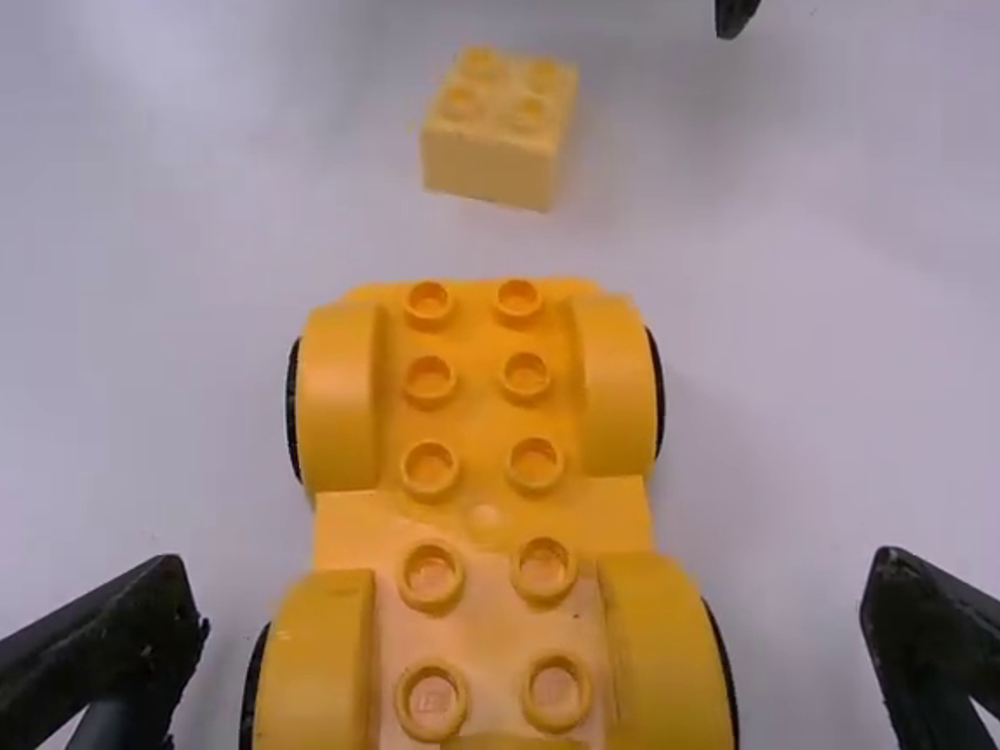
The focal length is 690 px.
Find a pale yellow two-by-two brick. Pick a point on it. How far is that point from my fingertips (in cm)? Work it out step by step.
Where the fingertips would meet: at (530, 590), depth ≈ 9.5 cm
Pale yellow two-by-two brick: at (498, 119), depth ≈ 15.9 cm
Ahead = object depth - fingertip depth = 15.9 - 9.5 = 6.4 cm
Right of the fingertips ≈ -0.7 cm
Down from the fingertips ≈ -8.6 cm
Distance = sqrt(ahead^2 + right^2 + down^2) = sqrt(6.4^2 + (-0.7)^2 + (-8.6)^2) = 10.7 cm
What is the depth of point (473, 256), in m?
0.162
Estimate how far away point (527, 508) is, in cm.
10.4
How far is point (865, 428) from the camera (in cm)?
13.9
